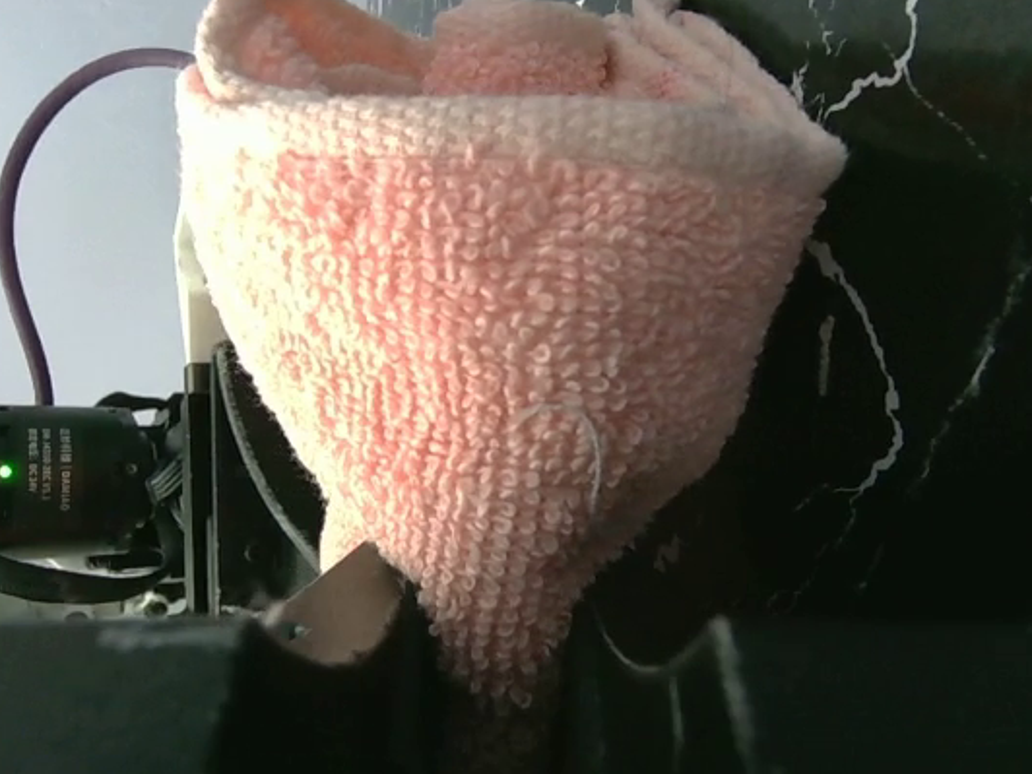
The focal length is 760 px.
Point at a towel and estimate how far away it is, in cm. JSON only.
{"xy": [501, 241], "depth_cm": 7.7}
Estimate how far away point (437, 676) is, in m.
0.09
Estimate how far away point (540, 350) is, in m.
0.08
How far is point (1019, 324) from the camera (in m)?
0.08
